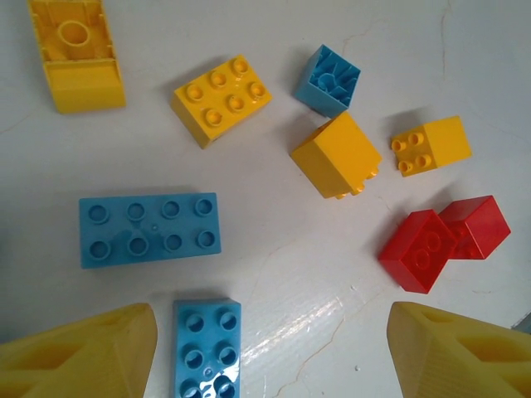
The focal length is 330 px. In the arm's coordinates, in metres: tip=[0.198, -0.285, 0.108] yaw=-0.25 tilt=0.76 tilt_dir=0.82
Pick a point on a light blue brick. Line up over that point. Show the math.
Light blue brick: at (206, 348)
Where the gripper would land: (205, 296)
Gap right in the picture ≈ -0.001 m
Gap up in the picture ≈ -0.024 m
Picture right, in the arm's axes = (cos(yaw), sin(yaw)) = (cos(-0.25), sin(-0.25)) = (0.969, -0.247)
Picture up, in the arm's axes = (-sin(yaw), cos(yaw)) = (0.247, 0.969)
Move = gap right × picture right + gap up × picture up = -0.001 × (0.969, -0.247) + (-0.024) × (0.247, 0.969) = (-0.007, -0.023) m
New position = tip + move = (0.198, -0.285) + (-0.007, -0.023) = (0.191, -0.308) m
Distance to move = √((-0.007)² + (-0.023)²) = 0.024 m
Already lined up (within 0.02 m)? 0.024 ≥ 0.02, so no
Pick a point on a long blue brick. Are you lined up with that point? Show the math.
Long blue brick: at (149, 230)
Where the gripper would land: (205, 296)
Gap right in the picture ≈ -0.030 m
Gap up in the picture ≈ 0.032 m
Picture right, in the arm's axes = (cos(yaw), sin(yaw)) = (cos(-0.25), sin(-0.25)) = (0.969, -0.247)
Picture up, in the arm's axes = (-sin(yaw), cos(yaw)) = (0.247, 0.969)
Move = gap right × picture right + gap up × picture up = -0.030 × (0.969, -0.247) + 0.032 × (0.247, 0.969) = (-0.021, 0.038) m
New position = tip + move = (0.198, -0.285) + (-0.021, 0.038) = (0.177, -0.247) m
Distance to move = √((-0.021)² + 0.038²) = 0.043 m
Lined up (within 0.02 m)? 0.043 ≥ 0.02, so no
